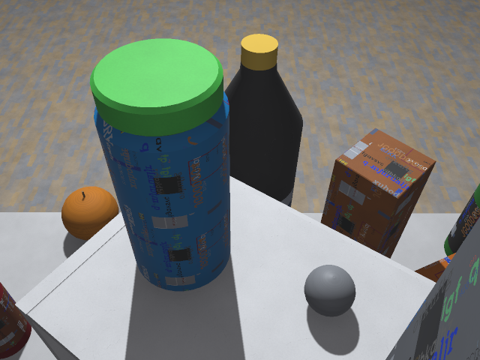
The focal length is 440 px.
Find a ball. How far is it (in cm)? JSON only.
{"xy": [330, 290], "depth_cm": 24.2}
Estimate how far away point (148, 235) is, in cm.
22.6
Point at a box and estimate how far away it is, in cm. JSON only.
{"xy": [376, 190], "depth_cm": 41.6}
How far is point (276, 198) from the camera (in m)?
0.432
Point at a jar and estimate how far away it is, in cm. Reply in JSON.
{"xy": [168, 157], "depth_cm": 18.3}
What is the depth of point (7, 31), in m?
2.219
